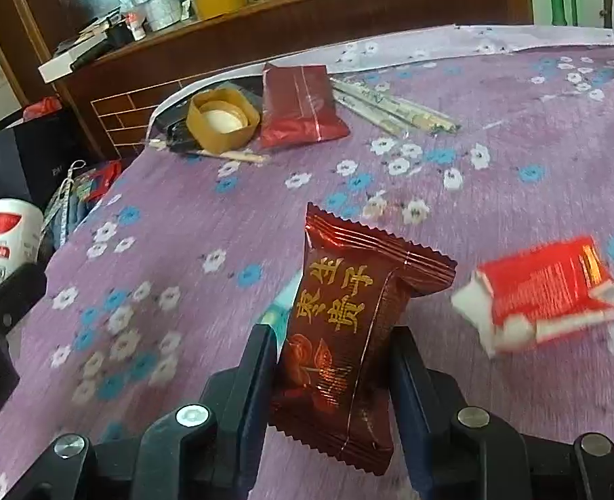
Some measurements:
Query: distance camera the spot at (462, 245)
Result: Approximately 0.254m.
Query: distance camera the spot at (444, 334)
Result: Approximately 0.214m.
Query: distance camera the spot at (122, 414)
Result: Approximately 0.230m.
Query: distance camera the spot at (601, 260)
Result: Approximately 0.200m.
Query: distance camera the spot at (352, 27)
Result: Approximately 0.674m.
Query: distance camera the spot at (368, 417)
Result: Approximately 0.108m.
